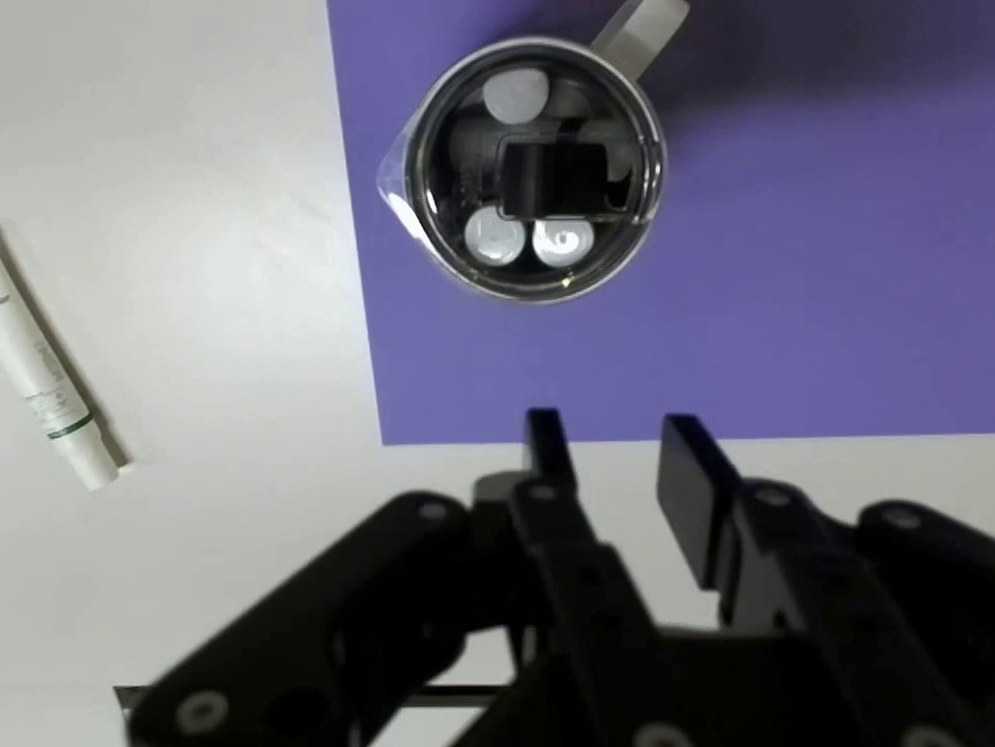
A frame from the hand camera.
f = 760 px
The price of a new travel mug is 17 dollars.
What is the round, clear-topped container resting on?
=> The container is resting on a purple sheet.
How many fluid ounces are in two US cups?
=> Two US cups equal 16 US fluid ounces.
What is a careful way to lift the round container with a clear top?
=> Grip it firmly and keep it upright in case there is liquid inside.
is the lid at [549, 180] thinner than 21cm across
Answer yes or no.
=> yes
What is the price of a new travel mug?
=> 17 dollars
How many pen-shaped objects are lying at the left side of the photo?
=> Just one
